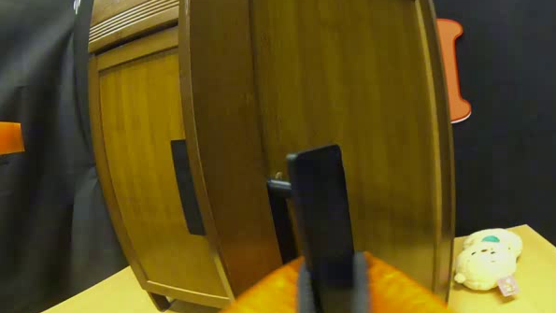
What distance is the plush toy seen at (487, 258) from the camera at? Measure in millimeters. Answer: 489 millimeters
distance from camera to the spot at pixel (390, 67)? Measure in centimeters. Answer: 24.0 centimeters
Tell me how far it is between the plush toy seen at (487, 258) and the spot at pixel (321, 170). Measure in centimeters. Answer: 60.6 centimeters
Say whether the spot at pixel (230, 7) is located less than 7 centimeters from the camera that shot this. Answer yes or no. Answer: no
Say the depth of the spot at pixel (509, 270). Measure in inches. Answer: 17.6 inches
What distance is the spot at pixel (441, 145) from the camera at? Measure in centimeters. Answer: 31.0 centimeters
